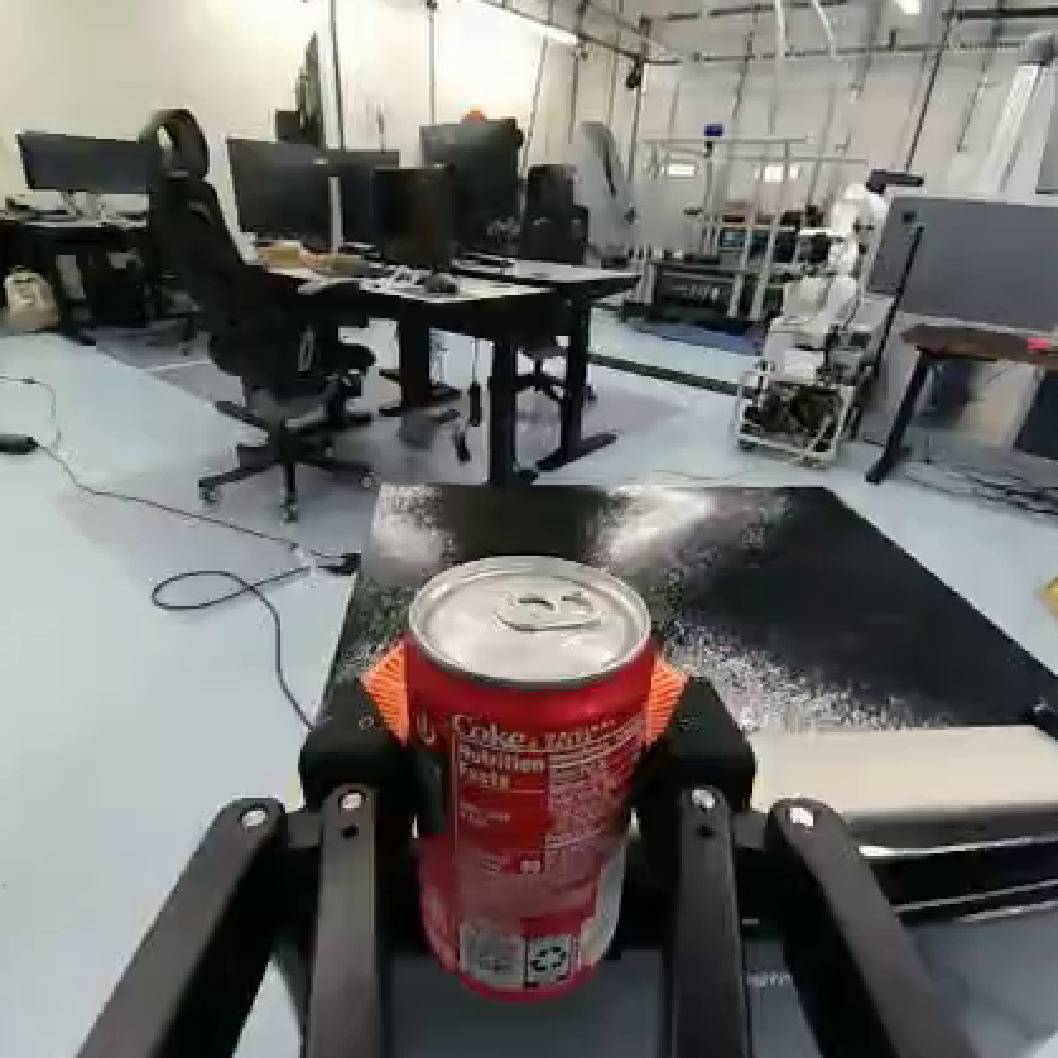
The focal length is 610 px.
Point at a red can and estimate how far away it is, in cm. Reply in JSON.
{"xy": [531, 799], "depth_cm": 12.9}
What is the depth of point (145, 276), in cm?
475.0
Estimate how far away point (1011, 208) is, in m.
2.68
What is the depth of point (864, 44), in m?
5.96
